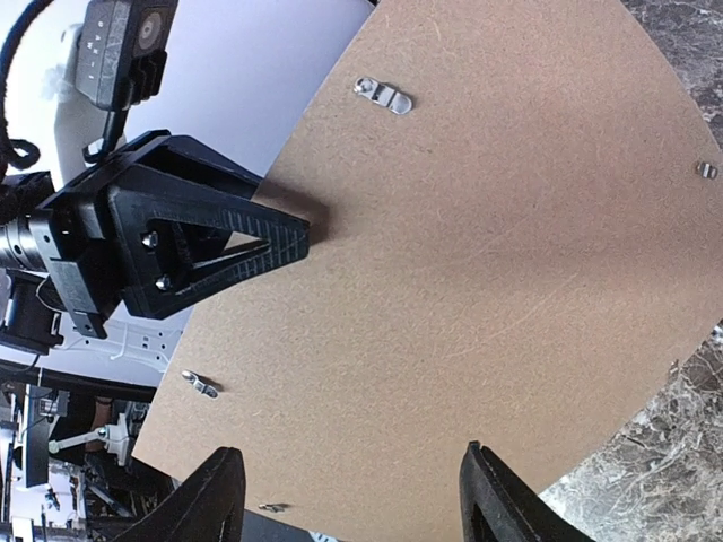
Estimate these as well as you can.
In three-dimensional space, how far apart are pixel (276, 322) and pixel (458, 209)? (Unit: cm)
~10.0 centimetres
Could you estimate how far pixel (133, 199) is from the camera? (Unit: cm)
~12.6 centimetres
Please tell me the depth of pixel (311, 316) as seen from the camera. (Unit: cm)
~18.4 centimetres
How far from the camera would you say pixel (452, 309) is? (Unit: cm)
~18.3 centimetres
